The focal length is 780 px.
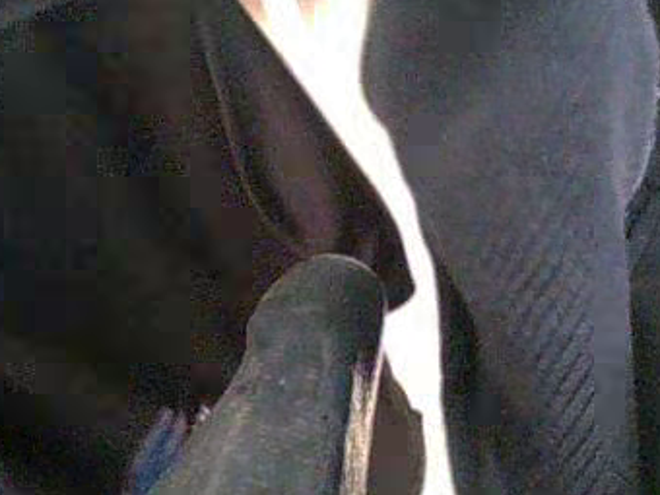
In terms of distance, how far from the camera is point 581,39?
0.203ft

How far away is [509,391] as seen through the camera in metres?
0.072

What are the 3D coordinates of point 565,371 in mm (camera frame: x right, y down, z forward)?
(22, 11, 69)

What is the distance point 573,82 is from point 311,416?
35 millimetres

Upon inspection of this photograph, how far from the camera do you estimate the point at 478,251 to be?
6.9cm

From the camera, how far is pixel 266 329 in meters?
0.077

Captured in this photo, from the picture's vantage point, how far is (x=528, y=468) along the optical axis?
72 mm

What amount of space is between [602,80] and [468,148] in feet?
0.042

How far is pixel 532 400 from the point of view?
0.231ft

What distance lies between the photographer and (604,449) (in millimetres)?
69

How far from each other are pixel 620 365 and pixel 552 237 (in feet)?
0.048

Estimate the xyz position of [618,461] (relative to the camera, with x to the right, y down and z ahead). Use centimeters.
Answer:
(2.7, 2.0, 6.9)

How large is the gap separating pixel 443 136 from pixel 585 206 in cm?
1.4

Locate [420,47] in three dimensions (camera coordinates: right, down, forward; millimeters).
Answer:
(8, -17, 68)

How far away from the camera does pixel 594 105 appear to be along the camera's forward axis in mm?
64

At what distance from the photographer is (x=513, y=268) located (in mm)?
68

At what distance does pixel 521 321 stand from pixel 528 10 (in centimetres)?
2.7
